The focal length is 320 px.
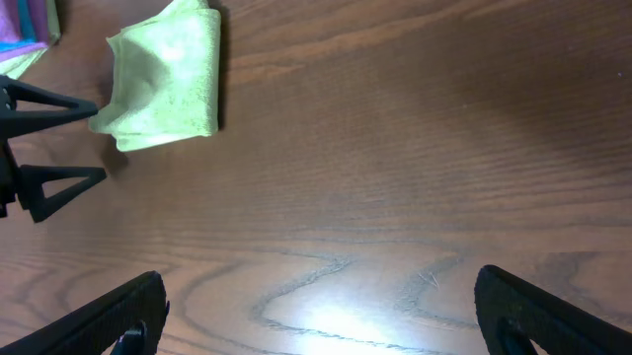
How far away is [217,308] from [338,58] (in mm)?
265

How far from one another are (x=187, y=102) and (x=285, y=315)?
0.23 metres

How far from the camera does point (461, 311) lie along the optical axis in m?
0.23

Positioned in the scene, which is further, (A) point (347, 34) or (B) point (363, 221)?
(A) point (347, 34)

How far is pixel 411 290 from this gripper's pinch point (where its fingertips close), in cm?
17.4

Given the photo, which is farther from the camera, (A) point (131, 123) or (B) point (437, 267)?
(A) point (131, 123)

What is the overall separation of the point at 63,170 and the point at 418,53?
0.38 metres

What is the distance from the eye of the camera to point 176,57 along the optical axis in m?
0.34

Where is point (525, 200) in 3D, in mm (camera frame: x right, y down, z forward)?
(146, 17, 218)

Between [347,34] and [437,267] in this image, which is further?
[347,34]

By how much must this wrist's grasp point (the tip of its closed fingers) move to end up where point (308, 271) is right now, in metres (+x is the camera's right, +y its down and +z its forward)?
(-0.004, 0.048, 0.184)

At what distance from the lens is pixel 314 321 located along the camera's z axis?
0.27m

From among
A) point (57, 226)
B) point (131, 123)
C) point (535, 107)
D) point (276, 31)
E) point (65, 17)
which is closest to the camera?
point (535, 107)

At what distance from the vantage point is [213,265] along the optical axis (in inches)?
12.64

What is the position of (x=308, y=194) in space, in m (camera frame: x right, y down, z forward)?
(-0.004, 0.017, 0.286)

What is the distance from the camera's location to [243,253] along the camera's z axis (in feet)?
1.01

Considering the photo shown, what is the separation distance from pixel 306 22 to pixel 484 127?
0.615 ft

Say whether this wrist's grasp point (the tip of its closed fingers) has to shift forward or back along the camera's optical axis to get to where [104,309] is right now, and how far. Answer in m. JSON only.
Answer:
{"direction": "back", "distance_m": 0.021}

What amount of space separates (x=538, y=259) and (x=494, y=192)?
51 mm

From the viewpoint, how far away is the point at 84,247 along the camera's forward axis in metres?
0.41

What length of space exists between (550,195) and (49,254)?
1.894 feet

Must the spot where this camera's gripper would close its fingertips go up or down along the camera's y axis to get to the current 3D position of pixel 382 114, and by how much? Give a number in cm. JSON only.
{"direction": "up", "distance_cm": 8.6}

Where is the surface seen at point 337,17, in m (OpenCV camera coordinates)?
(0.022, -0.146, 0.293)

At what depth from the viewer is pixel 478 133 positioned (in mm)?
235

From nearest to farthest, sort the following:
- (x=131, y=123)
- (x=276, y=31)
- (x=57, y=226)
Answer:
(x=276, y=31) < (x=131, y=123) < (x=57, y=226)

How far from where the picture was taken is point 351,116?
277 mm

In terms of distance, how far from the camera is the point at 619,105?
203mm
